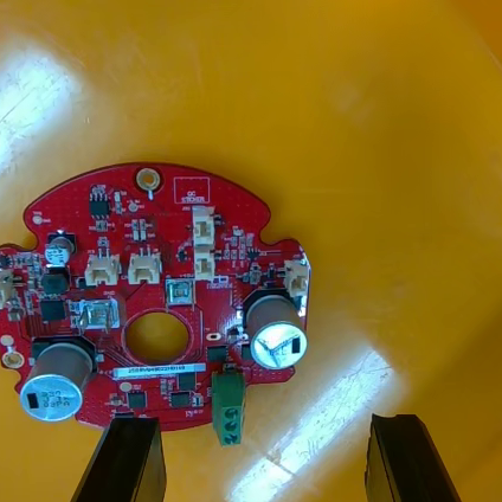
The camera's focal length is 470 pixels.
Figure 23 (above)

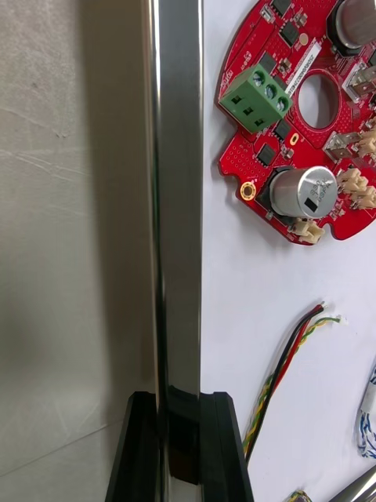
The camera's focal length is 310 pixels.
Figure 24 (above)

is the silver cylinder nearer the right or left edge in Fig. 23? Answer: Left
